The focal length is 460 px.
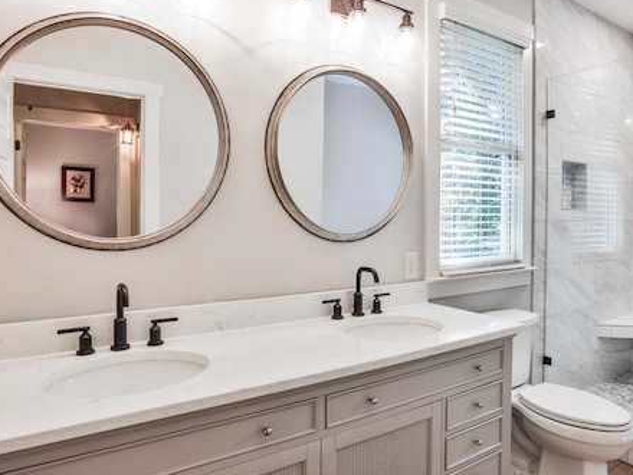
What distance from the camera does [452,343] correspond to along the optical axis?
1541mm

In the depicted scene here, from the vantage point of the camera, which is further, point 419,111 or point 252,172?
point 419,111

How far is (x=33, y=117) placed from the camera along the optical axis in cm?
139

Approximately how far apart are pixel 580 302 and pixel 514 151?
1.21 m

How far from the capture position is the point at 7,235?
1.35 m

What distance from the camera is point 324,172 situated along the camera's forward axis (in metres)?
1.92

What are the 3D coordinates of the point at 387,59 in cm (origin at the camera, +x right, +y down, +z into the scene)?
(33, -82, 206)

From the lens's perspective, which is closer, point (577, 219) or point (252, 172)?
point (252, 172)

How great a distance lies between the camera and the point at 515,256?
259 cm

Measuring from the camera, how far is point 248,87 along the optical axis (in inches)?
67.1

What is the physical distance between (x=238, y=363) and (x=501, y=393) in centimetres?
109

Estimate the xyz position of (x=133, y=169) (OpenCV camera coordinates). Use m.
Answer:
(-0.60, -0.23, 1.54)

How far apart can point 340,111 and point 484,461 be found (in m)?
1.50

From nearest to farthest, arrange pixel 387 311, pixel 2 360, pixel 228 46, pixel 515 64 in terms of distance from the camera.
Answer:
1. pixel 2 360
2. pixel 228 46
3. pixel 387 311
4. pixel 515 64

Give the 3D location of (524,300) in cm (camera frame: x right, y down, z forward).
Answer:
(123, 37, 265)

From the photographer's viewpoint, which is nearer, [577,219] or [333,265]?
[333,265]

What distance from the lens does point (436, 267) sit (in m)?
2.21

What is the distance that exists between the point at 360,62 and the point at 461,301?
4.23 feet

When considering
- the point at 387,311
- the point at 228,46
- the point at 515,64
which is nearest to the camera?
the point at 228,46

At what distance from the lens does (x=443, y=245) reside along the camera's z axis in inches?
89.6

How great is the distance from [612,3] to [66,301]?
356 cm

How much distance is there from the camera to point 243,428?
118 centimetres

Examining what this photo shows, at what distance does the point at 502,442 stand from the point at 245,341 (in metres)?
1.11
